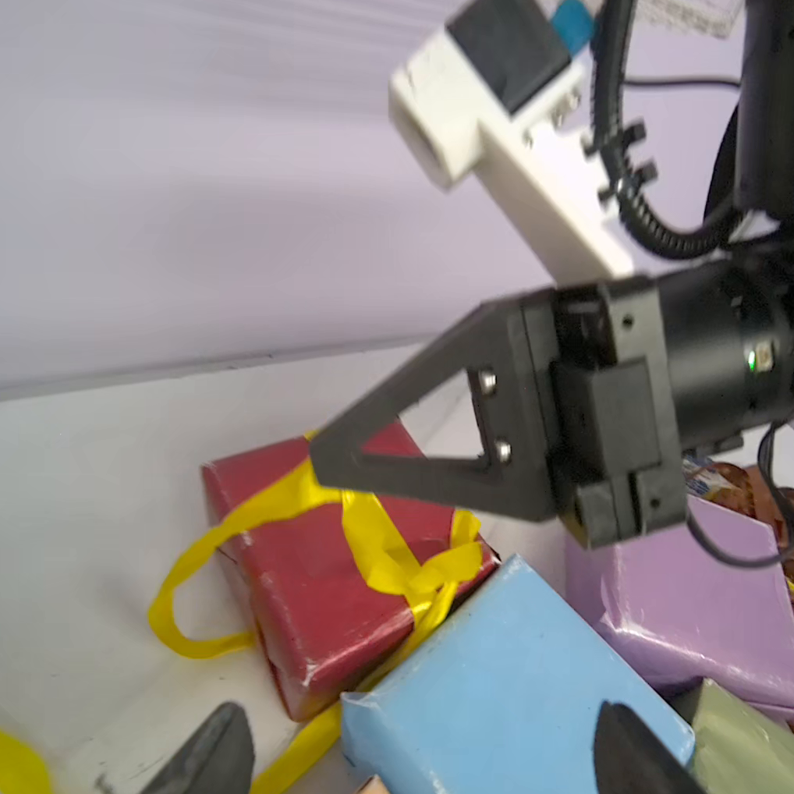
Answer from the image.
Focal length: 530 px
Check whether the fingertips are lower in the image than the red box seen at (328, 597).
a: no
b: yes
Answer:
b: yes
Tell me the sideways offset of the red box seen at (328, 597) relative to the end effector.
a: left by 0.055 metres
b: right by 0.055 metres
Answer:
a: left by 0.055 metres
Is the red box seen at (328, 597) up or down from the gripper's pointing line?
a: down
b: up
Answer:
a: down
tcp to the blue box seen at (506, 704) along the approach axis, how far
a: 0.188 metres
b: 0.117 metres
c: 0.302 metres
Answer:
b: 0.117 metres
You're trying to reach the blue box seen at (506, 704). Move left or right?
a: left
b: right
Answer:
b: right
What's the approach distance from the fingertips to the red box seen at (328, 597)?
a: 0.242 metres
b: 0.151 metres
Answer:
b: 0.151 metres
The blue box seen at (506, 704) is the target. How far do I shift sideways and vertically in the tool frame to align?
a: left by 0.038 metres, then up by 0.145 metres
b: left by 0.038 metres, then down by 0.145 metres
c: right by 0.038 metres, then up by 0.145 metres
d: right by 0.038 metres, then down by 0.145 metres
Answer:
d: right by 0.038 metres, then down by 0.145 metres
